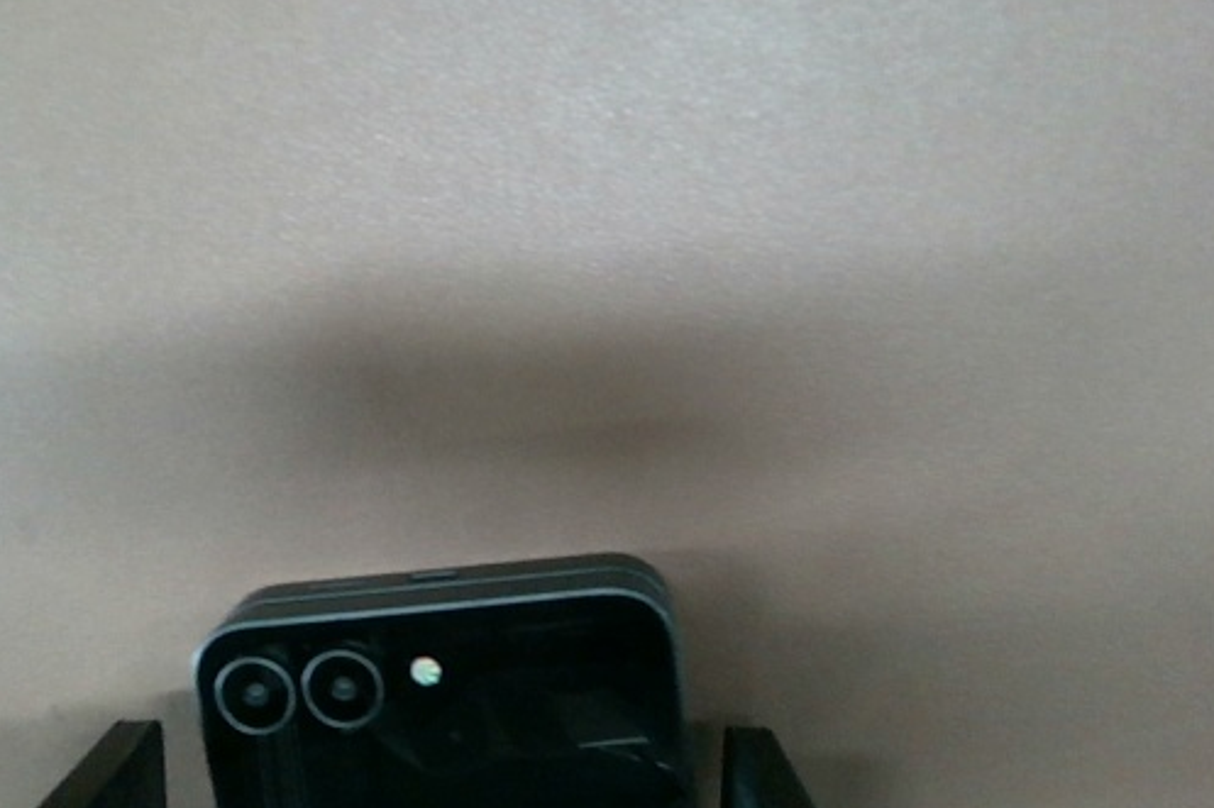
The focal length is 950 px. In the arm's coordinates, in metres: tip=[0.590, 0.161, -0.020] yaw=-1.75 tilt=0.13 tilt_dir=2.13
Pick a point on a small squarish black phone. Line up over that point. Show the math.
Small squarish black phone: at (445, 770)
Spot straight below the gripper: (446, 746)
Gap right in the picture ≈ 0.004 m
Gap up in the picture ≈ 0.011 m, ignoring height (the point only appears below the landing spot because of the viewpoint)
Picture right, in the arm's axes = (cos(yaw), sin(yaw)) = (cos(-1.75), sin(-1.75)) = (-0.178, -0.984)
Picture up, in the arm's axes = (-sin(yaw), cos(yaw)) = (0.984, -0.178)
Move = gap right · picture right + gap up · picture up = 0.004 · (-0.178, -0.984) + 0.011 · (0.984, -0.178) = (0.010, -0.006) m
New position = tip + move = (0.590, 0.161) + (0.010, -0.006) = (0.600, 0.155) m
Distance to move = √(0.010² + (-0.006)²) = 0.012 m
Lined up already (within 0.02 m)? 0.012 < 0.02, so yes
